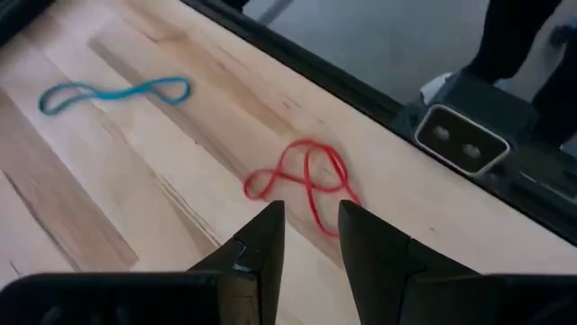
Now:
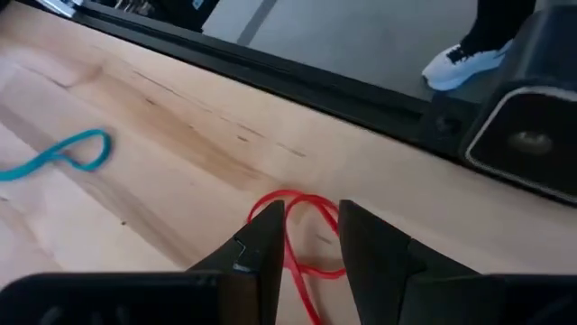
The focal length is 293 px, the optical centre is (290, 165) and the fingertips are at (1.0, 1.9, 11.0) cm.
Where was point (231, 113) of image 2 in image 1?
[280, 86]
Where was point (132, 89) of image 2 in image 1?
[207, 54]
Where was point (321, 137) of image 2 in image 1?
[335, 113]
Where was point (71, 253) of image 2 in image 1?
[155, 156]
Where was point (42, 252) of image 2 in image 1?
[133, 151]
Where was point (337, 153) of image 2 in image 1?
[344, 124]
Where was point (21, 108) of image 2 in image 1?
[117, 49]
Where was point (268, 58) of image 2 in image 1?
[301, 50]
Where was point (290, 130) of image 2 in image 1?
[316, 105]
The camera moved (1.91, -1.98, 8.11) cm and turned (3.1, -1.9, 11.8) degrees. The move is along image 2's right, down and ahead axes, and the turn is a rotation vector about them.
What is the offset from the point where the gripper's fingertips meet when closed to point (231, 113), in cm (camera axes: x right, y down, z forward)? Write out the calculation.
In image 1: (280, 86)
Lens distortion: small
With the camera's turn undone = (280, 86) rotated by (-3.1, 1.9, -11.8) degrees = (276, 105)
Disparity in x = 276 - 231 = 45 px
Pixels from centre = 276 - 290 = -14 px
Depth = (focal length * move right - pixels from centre * move ahead) / disparity = (293 * 1.91 - (-14) * 8.11) / 45 = (559.63 - (-113.54)) / 45 = 673.17 / 45 = 15.0 cm
Right of the camera = (x - centre x) * depth / focal length = (231 - 290) * 15.0 / 293 = -3.0 cm
Down from the camera = (y - centre y) * depth / focal length = (113 - 165) * 15.0 / 293 = -2.7 cm
Offset = (right, down, depth) - fingertips = (-3.0, -2.7, 15.0) - (1.0, 1.9, 11.0) = (-4.0, -4.6, 4.0) cm
If I closed now, would that point be between the fingertips? no
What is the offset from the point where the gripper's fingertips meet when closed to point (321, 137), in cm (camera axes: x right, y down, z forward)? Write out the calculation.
In image 1: (335, 113)
Lens distortion: small
With the camera's turn undone = (335, 113) rotated by (-3.1, 1.9, -11.8) degrees = (335, 120)
Disparity in y = 120 - 137 = -17 px
Pixels from centre = 120 - 165 = -45 px
Depth = (focal length * move down - pixels from centre * move ahead) / disparity = (293 * (-1.98) - (-45) * 8.11) / (-17) = (-580.14 - (-364.95)) / (-17) = -215.19 / (-17) = 12.7 cm
Right of the camera = (x - centre x) * depth / focal length = (321 - 290) * 12.7 / 293 = 1.3 cm
Down from the camera = (y - centre y) * depth / focal length = (137 - 165) * 12.7 / 293 = -1.2 cm
Offset = (right, down, depth) - fingertips = (1.3, -1.2, 12.7) - (1.0, 1.9, 11.0) = (0.3, -3.1, 1.7) cm
If I closed now, would that point be between the fingertips? no
